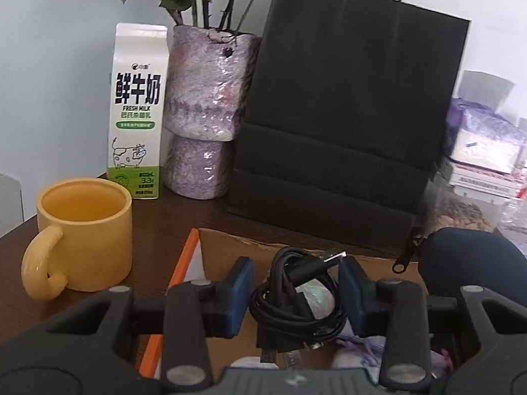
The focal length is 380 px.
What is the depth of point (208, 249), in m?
0.325
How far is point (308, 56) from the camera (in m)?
0.453
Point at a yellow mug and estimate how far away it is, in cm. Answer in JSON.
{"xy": [81, 240], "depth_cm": 27.5}
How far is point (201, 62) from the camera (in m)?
0.450
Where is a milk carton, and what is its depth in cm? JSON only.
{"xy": [137, 110], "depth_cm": 44.0}
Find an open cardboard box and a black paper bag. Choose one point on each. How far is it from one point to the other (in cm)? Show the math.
Open cardboard box: pixel (219, 250), depth ~ 32.7 cm
Black paper bag: pixel (350, 110), depth ~ 46.1 cm
Difference across the image ~ 20.1 cm
Depth difference = 46.1 - 32.7 = 13.4 cm
Total distance = sqrt(difference across the image**2 + depth difference**2) = sqrt(20.1**2 + 13.4**2) = 24.2 cm
